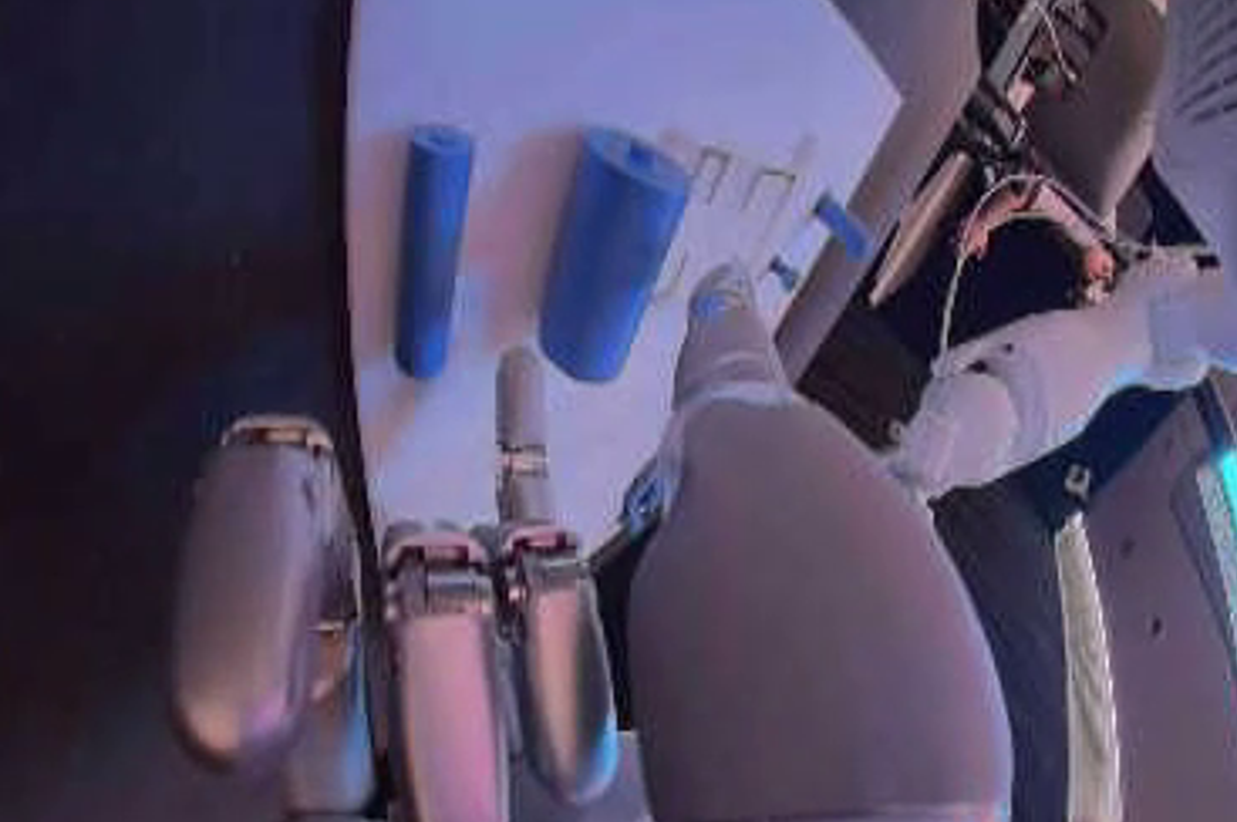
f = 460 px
The physical width of the thick cylinder comes out to 1.3 inches.
